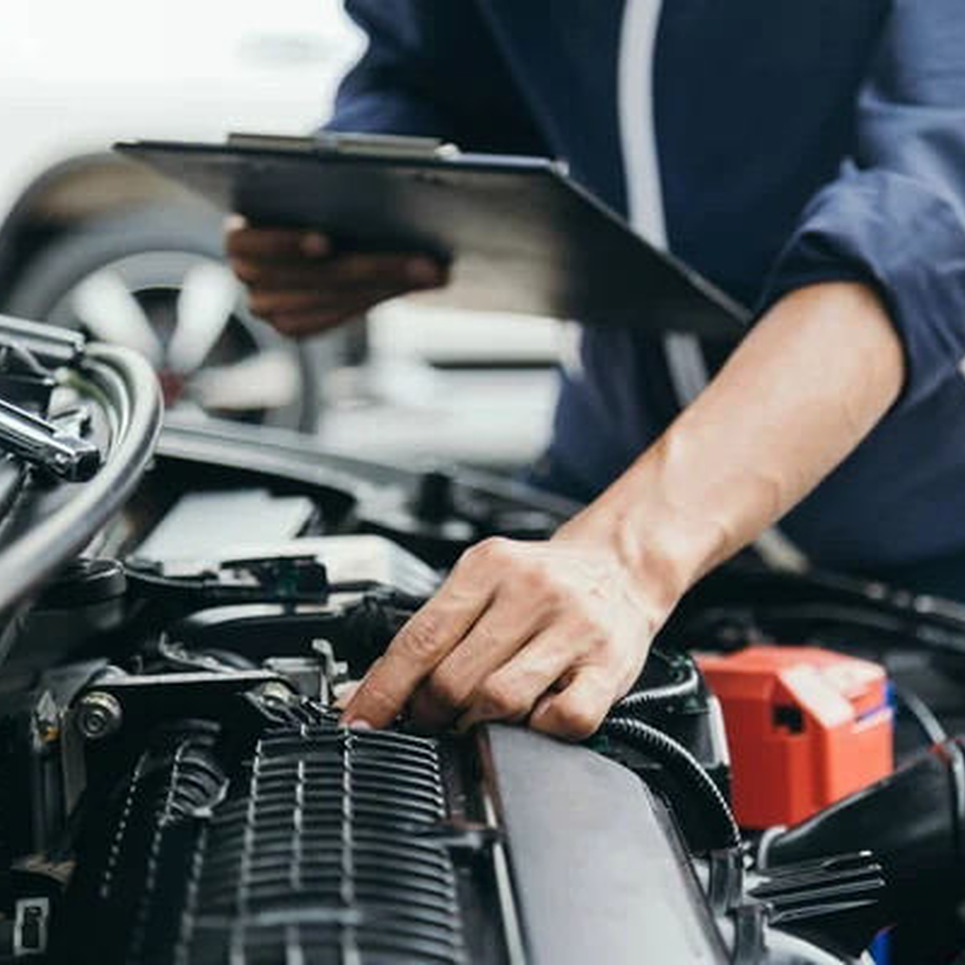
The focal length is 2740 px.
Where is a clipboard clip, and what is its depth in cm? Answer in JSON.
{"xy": [346, 145], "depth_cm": 125.3}
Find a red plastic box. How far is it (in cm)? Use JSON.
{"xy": [799, 729], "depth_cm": 125.2}
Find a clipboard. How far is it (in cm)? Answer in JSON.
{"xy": [457, 225], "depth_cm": 136.6}
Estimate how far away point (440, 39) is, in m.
1.572
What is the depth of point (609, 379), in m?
1.580
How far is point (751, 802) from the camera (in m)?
1.266
